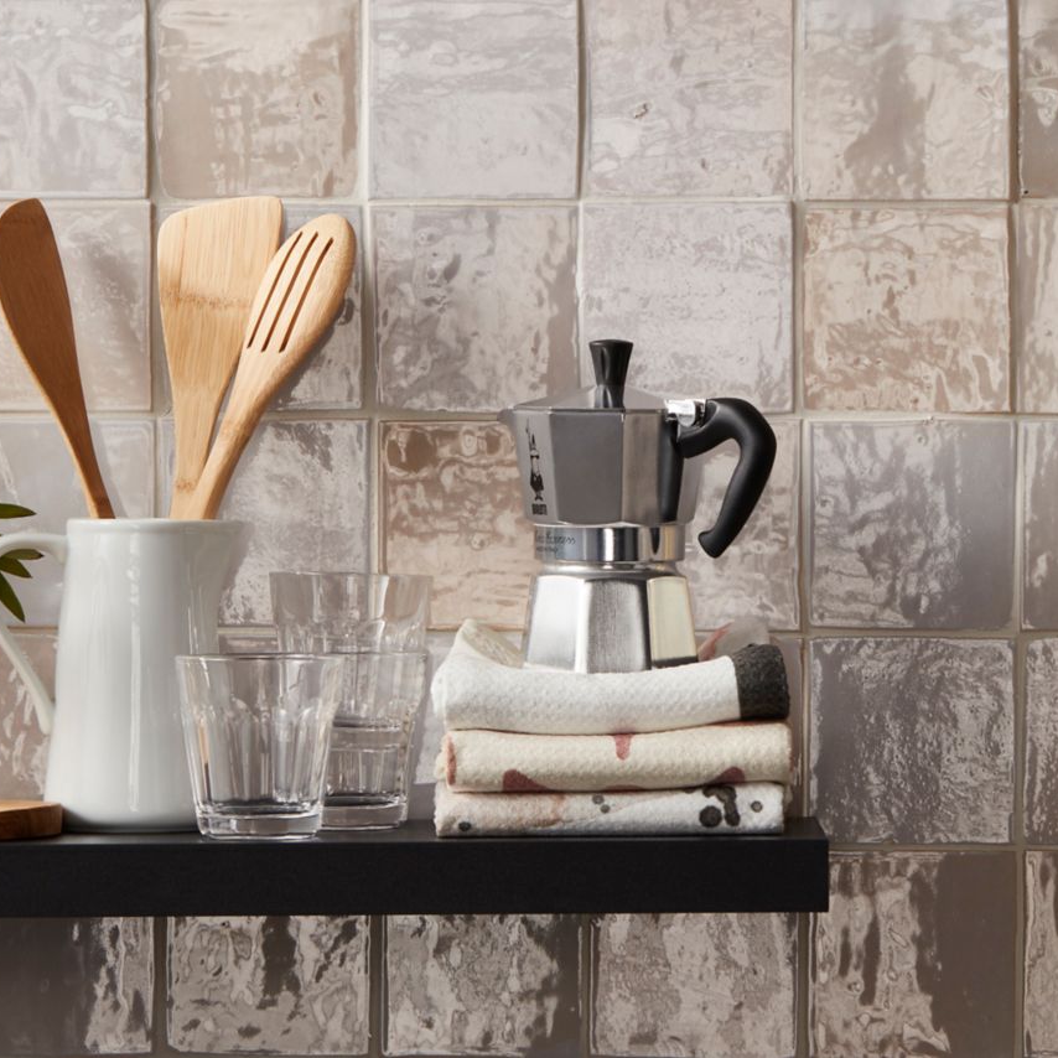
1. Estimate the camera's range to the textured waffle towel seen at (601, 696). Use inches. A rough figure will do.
42 in
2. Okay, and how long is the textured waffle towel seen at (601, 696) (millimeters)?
161 mm
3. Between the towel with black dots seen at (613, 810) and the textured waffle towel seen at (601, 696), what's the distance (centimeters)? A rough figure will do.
5 cm
